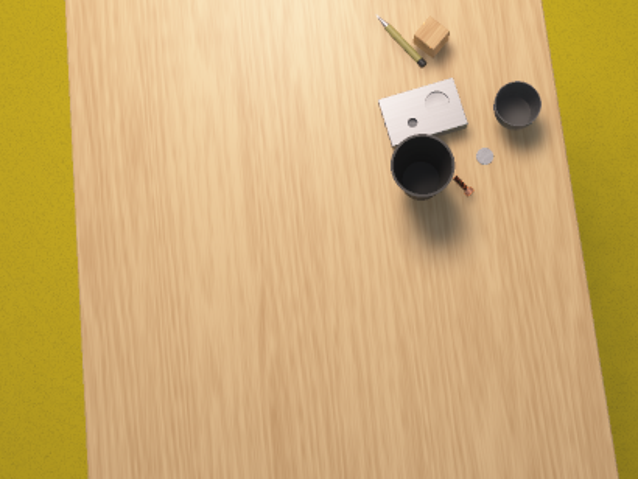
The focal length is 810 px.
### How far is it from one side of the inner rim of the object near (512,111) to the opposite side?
around 5.5 cm

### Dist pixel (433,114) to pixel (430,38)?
around 9.8 cm

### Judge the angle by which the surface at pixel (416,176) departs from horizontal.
around 0 deg

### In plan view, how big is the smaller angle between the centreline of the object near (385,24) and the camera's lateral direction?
around 49 deg

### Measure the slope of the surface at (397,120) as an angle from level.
around 0 deg

